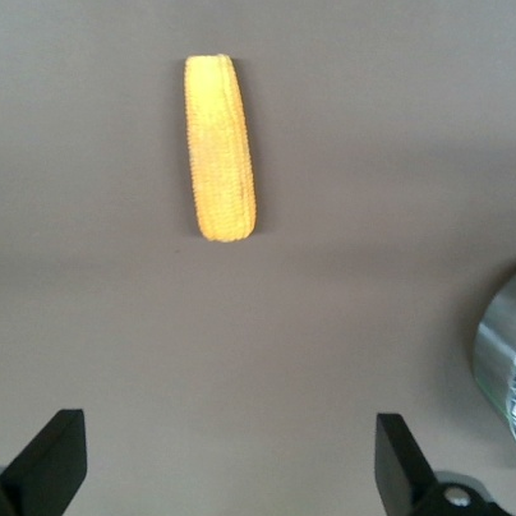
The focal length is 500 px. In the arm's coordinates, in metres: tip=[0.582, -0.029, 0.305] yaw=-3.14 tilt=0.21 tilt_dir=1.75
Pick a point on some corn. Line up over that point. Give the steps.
Corn: at (217, 130)
Where the gripper would land: (239, 214)
Error right in the picture ≈ -0.015 m
Error up in the picture ≈ 0.070 m
Picture right, in the arm's axes = (cos(yaw), sin(yaw)) = (cos(-3.14), sin(-3.14)) = (-1.000, -0.002)
Picture up, in the arm's axes = (-sin(yaw), cos(yaw)) = (0.002, -1.000)
Move = error right · picture right + error up · picture up = -0.015 · (-1.000, -0.002) + 0.070 · (0.002, -1.000) = (0.015, -0.070) m
New position = tip + move = (0.582, -0.029) + (0.015, -0.070) = (0.597, -0.099) m
Length of the move = √(0.015² + (-0.070)²) = 0.072 m
Lined up before the move (within 0.02 m)? 0.072 ≥ 0.02, so no
